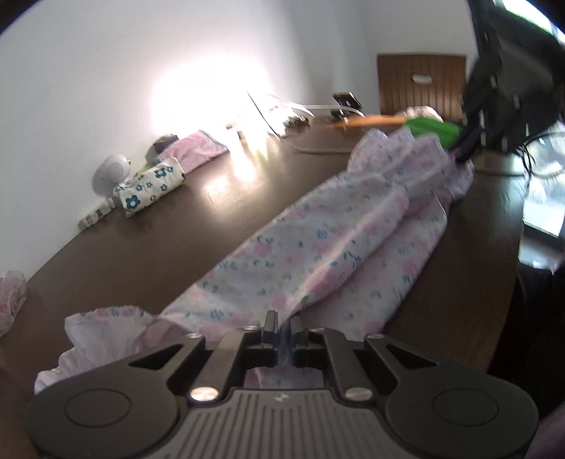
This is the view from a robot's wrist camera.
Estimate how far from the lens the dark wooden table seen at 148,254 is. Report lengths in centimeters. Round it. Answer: I'd estimate 34cm.
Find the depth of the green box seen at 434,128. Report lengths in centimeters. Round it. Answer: 37cm, roughly.
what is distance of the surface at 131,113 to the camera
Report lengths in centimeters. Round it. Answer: I'd estimate 58cm.
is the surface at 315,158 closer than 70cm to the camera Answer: yes
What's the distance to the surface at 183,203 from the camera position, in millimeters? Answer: I'd say 442mm.
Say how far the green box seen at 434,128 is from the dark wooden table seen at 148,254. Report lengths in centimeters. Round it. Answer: roughly 50cm
